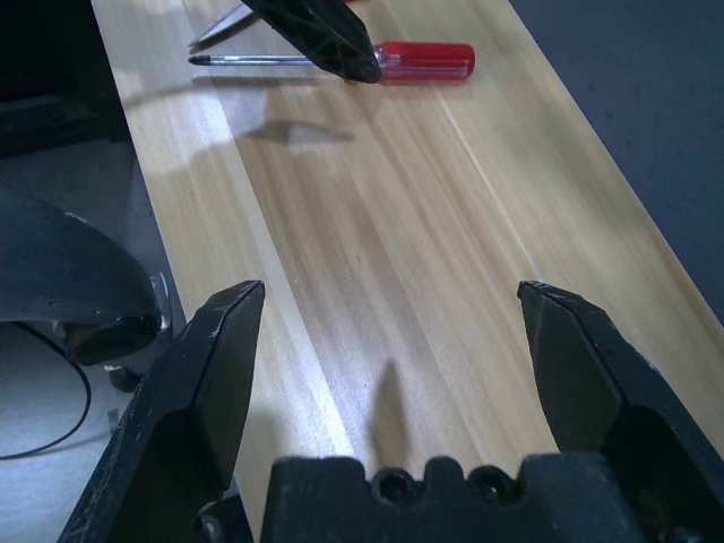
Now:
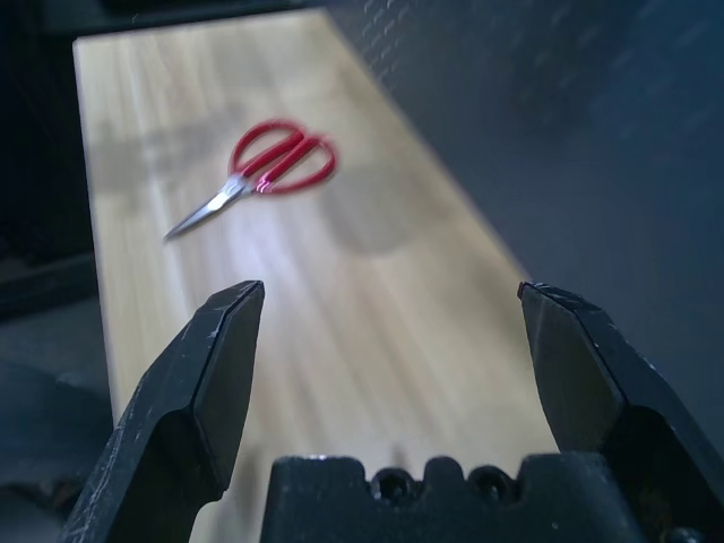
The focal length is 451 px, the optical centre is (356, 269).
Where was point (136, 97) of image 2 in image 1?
out of view
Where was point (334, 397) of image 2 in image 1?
[402, 234]
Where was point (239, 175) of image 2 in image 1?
out of view
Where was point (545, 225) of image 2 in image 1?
[639, 56]
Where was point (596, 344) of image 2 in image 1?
on the gripper
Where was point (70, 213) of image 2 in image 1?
[18, 43]
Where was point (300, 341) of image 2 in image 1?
[361, 174]
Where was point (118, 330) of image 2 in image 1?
[154, 153]
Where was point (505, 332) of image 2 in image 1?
[571, 177]
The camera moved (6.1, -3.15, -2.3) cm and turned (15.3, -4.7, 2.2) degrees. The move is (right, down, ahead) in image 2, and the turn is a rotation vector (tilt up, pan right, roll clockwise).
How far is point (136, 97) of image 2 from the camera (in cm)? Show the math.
Match in image 1: out of view, so can't triangulate
Depth ≈ 44.0 cm
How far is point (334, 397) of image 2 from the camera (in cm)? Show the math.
Match in image 1: (402, 234)
Lens distortion: small
Corrected for the turn = (402, 234) rotated by (-15.3, 4.7, -2.2) degrees = (442, 353)
Shift in x = 442 - 334 = 108 px
Pixels from centre = 442 - 356 = 86 px
Depth = (focal length × move right - pixels from centre × move ahead) / shift = (451 × 6.1 - 86 × (-2.3)) / 108 = (2751.1 - (-197.8)) / 108 = 2948.9 / 108 = 27.3 cm
